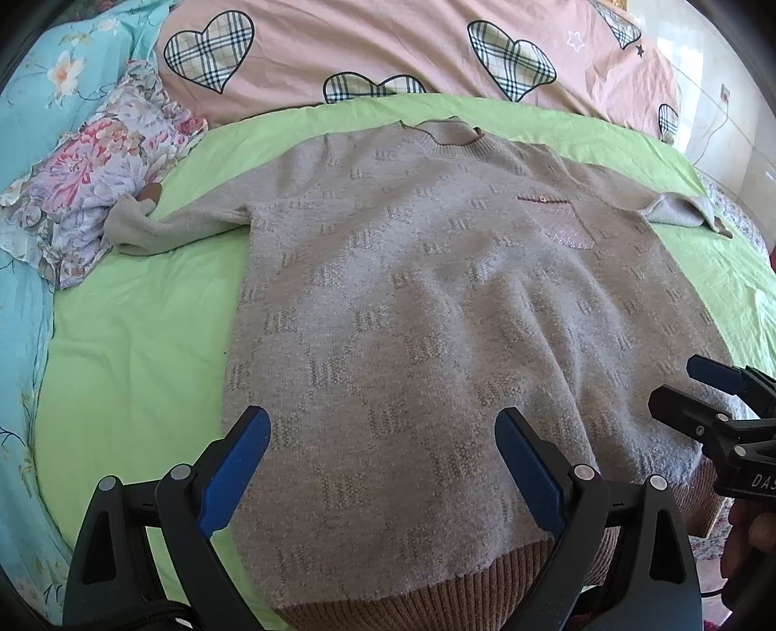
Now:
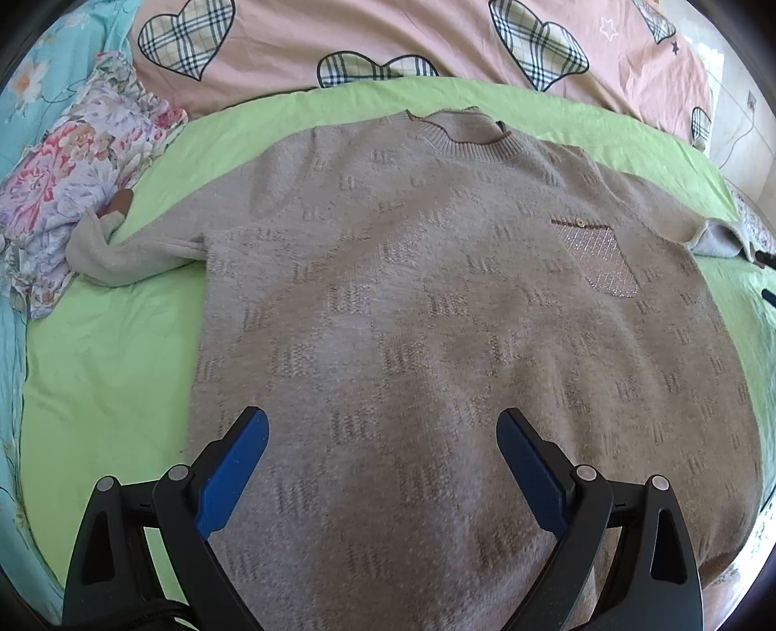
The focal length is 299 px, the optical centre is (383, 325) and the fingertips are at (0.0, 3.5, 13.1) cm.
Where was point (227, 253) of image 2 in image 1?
[267, 216]
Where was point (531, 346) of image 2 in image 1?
[501, 272]
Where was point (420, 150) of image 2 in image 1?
[412, 150]
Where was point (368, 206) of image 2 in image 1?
[374, 189]
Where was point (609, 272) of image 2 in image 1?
[567, 231]
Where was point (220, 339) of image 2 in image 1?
[263, 272]
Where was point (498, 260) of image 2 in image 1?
[474, 221]
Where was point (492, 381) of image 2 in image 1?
[473, 292]
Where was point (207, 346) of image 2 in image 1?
[251, 279]
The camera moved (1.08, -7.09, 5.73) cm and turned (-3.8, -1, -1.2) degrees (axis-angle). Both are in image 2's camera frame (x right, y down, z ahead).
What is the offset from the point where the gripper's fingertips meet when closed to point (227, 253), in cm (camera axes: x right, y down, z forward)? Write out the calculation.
In image 1: (267, 216)
Lens distortion: too large to triangulate
Estimated depth ~ 19.8 cm
Right of the camera ~ -11.7 cm
Down from the camera ~ -5.5 cm
From the fingertips = (right, down, depth) - fingertips = (-11.7, -5.5, 19.8) - (0.0, 3.5, 13.1) = (-11.7, -9.0, 6.7) cm
Between the fingers? no
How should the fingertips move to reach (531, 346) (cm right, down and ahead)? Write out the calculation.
In image 1: (501, 272)
Lens distortion: too large to triangulate
Estimated depth ~ 17.0 cm
Right of the camera ~ 9.3 cm
Down from the camera ~ 1.3 cm
From the fingertips = (right, down, depth) - fingertips = (9.3, 1.3, 17.0) - (0.0, 3.5, 13.1) = (9.3, -2.2, 3.9) cm
Between the fingers? no
